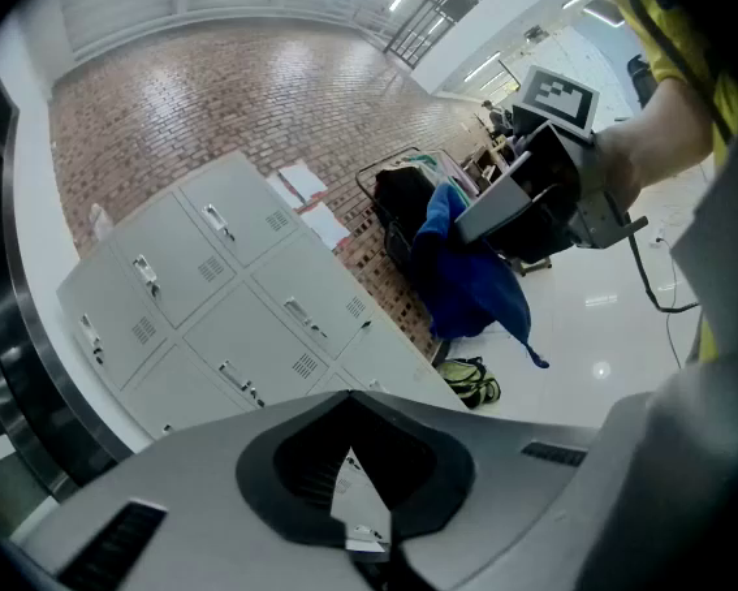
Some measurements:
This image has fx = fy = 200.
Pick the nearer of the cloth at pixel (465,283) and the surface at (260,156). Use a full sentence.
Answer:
Looking at the cloth at pixel (465,283) and the surface at (260,156), the camera sits closer to the cloth at pixel (465,283).
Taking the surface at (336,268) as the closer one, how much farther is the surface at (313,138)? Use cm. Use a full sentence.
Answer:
The depth of the surface at (313,138) minus the depth of the surface at (336,268) comes out to 52 cm.
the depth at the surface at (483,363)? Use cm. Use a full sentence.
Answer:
Judging by eye, the surface at (483,363) is 128 cm from the camera.
